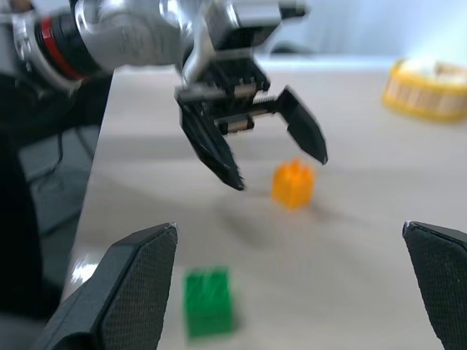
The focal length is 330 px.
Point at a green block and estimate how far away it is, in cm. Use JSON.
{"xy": [209, 312], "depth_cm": 19.8}
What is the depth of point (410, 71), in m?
0.59
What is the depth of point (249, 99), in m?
0.28
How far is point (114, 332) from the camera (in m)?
0.06
